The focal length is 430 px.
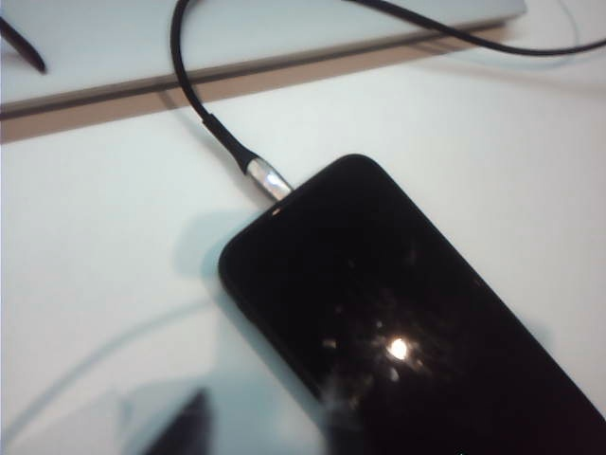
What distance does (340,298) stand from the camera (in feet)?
0.513

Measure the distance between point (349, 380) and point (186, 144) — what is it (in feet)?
0.352

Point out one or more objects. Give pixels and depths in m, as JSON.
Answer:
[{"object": "black phone", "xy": [407, 323], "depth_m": 0.161}, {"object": "charger plug", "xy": [267, 181], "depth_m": 0.164}]

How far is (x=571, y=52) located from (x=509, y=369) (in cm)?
17.9

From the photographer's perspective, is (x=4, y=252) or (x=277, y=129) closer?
(x=4, y=252)

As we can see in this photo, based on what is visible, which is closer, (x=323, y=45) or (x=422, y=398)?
(x=422, y=398)

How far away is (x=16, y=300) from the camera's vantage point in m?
0.139

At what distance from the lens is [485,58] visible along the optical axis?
0.225 metres

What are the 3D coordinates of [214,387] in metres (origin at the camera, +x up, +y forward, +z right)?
(-0.054, 0.147, -0.033)

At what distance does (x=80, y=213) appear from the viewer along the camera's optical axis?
0.494 feet

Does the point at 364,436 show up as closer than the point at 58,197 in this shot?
Yes

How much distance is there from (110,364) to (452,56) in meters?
0.205

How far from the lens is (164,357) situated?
0.478ft

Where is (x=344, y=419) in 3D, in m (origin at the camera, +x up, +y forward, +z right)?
(-0.064, 0.146, 0.011)

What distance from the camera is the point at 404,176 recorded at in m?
0.191

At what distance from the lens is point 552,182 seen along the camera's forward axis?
0.214m

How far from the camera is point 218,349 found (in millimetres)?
151

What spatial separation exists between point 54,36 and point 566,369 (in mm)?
241
